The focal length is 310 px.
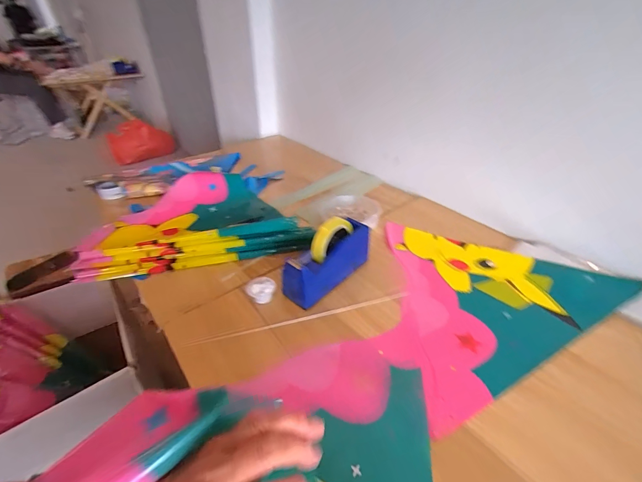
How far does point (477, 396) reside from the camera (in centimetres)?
46.1

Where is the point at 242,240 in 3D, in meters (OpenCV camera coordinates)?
(-0.182, -0.001, 0.721)

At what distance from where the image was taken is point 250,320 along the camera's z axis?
56.6cm

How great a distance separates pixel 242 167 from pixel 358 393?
966 millimetres

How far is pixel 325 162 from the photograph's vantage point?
1260 millimetres

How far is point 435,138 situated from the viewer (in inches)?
74.86

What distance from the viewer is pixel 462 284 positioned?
0.65 meters

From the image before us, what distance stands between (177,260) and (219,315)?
0.21 m

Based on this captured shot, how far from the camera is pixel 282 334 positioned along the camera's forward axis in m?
0.55

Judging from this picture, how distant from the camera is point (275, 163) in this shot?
1.27 meters

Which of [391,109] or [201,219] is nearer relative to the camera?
[201,219]

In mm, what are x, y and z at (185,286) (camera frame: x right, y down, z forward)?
(-285, 96, 651)

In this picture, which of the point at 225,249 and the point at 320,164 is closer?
the point at 225,249

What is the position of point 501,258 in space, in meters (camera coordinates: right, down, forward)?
(0.415, 0.041, 0.710)

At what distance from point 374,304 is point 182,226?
549 mm

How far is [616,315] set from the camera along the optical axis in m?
0.58

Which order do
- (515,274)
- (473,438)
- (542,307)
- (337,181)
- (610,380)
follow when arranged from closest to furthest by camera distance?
(473,438), (610,380), (542,307), (515,274), (337,181)

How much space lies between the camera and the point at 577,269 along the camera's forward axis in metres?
0.67

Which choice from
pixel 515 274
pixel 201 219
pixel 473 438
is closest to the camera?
pixel 473 438

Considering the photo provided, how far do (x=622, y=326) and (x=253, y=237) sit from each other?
2.440 ft

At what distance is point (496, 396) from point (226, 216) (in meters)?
0.73

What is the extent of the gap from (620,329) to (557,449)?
11.73 inches

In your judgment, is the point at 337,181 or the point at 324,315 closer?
the point at 324,315
